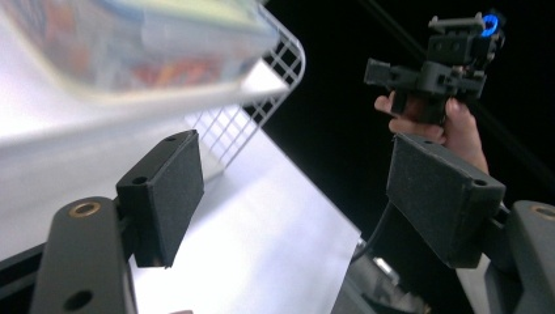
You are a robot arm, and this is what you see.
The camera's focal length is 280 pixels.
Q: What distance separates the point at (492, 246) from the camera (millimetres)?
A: approximately 72 millimetres
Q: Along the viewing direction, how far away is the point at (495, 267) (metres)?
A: approximately 0.071 metres
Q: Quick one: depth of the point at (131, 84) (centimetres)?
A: approximately 18.3 centimetres
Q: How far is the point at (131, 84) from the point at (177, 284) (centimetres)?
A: approximately 24.8 centimetres
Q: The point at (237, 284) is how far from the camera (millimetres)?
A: approximately 381 millimetres
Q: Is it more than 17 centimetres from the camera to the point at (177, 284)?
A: yep
